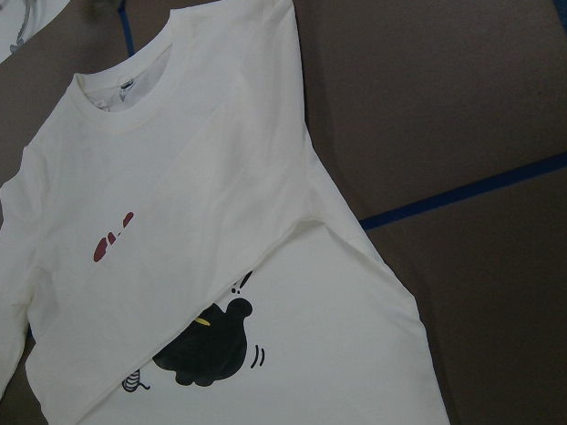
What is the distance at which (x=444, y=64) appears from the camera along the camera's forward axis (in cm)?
33.5

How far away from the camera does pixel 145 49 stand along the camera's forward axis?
0.487m

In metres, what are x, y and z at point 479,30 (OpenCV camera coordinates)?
(0.152, -0.141, 0.324)

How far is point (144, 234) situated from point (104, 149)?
124mm

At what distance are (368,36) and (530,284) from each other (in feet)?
0.781

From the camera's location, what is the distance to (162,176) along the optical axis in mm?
465

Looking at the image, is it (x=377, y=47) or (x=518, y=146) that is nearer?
(x=518, y=146)

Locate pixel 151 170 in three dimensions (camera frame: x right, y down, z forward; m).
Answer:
(-0.147, -0.047, 0.473)

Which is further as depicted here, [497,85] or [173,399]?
[173,399]

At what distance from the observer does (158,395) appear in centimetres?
45.0

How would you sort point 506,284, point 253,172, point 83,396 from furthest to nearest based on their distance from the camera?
point 83,396
point 253,172
point 506,284

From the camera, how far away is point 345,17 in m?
0.377

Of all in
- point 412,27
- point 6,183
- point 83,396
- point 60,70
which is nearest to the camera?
point 412,27

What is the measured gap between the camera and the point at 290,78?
1.302ft

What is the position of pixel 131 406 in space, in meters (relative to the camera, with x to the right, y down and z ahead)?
(-0.167, 0.214, 0.466)

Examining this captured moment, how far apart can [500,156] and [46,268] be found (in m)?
0.534

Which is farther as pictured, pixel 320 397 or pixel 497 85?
pixel 320 397

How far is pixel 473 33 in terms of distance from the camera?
0.326 metres

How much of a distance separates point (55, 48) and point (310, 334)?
1.655 feet

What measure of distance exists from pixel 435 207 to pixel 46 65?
540mm

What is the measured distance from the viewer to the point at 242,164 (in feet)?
1.371

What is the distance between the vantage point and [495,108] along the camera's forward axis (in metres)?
0.316

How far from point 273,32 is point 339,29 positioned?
0.069 meters
